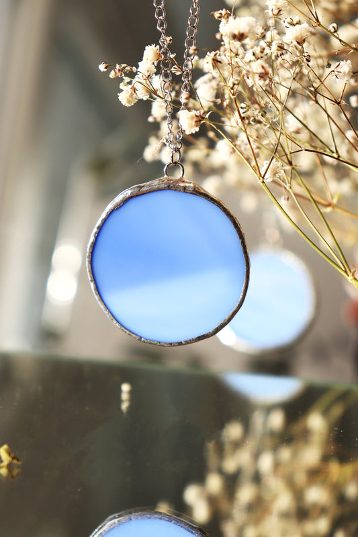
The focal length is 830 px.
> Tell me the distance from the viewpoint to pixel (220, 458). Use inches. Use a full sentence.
In camera coordinates, pixel (220, 458) has a depth of 6.8 inches.
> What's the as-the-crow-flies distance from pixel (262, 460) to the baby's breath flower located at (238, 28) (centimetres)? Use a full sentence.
The distance from pixel (262, 460) to the baby's breath flower located at (238, 28) is 8.6 centimetres.
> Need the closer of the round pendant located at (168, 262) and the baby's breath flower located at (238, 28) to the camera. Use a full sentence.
For the round pendant located at (168, 262) versus the baby's breath flower located at (238, 28), closer to the camera is the baby's breath flower.
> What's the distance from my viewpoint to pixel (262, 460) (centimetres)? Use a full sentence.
From where the picture was taken, pixel (262, 460) is about 17.2 centimetres away.
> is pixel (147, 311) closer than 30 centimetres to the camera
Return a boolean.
true
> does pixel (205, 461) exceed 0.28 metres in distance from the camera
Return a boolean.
false
